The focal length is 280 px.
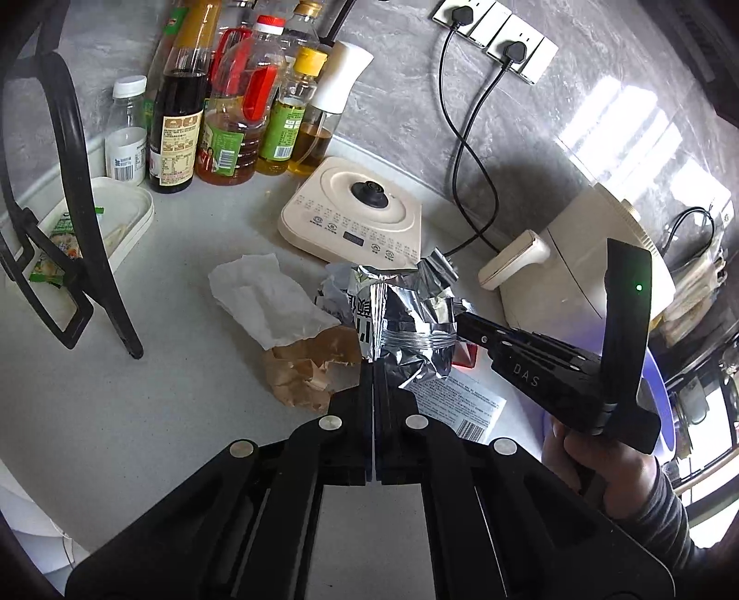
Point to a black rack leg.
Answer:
(93, 230)

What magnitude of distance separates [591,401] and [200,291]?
0.946 ft

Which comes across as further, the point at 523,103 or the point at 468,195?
the point at 468,195

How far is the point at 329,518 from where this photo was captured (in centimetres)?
15.9

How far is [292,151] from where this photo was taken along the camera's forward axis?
0.364m

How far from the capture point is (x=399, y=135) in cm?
40.2

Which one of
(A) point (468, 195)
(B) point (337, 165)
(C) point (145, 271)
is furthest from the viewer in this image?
(A) point (468, 195)

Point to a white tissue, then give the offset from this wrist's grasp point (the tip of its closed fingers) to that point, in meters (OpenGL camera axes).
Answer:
[263, 295], offset (-0.086, 0.035, -0.091)

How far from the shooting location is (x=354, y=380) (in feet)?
0.780

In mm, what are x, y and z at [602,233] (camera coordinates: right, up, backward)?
(298, 80, -264)

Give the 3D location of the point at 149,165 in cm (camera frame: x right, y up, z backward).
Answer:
(-25.5, 15.2, -23.2)

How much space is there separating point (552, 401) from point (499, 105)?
1.375ft

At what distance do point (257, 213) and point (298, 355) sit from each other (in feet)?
0.624

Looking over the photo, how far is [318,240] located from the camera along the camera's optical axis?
284mm

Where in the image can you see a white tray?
(124, 216)

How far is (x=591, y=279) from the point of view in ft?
0.908

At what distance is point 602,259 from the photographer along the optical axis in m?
0.264

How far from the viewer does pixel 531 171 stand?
1.289ft

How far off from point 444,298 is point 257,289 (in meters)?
0.149

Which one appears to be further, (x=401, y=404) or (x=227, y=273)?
(x=227, y=273)

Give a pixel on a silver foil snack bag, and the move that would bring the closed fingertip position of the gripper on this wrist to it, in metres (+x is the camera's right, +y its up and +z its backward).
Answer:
(407,333), offset (0.020, 0.015, -0.018)

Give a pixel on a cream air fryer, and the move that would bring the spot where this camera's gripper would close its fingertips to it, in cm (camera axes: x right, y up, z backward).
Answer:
(577, 267), offset (27.0, 7.1, -16.6)

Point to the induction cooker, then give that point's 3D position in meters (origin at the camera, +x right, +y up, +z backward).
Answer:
[355, 221], at (-0.016, 0.089, -0.333)
